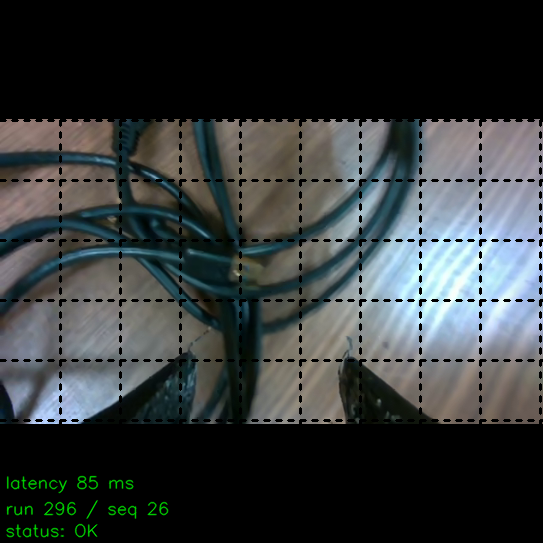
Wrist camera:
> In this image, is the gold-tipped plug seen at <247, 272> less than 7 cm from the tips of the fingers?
yes
